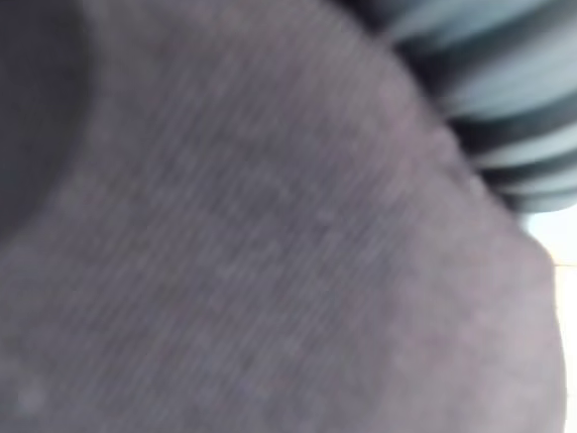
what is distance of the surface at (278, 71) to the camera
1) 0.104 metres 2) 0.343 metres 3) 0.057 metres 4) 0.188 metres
3) 0.057 metres
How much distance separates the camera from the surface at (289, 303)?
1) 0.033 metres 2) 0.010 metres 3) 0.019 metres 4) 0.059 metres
4) 0.059 metres
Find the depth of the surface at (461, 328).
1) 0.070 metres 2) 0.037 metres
1) 0.070 metres
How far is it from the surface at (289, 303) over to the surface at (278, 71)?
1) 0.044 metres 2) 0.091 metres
1) 0.044 metres
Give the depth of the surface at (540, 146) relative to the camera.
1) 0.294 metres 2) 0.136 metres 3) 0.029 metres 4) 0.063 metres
4) 0.063 metres
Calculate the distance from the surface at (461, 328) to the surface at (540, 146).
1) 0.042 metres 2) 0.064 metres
1) 0.042 metres
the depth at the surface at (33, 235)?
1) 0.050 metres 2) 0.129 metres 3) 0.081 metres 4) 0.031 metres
1) 0.050 metres
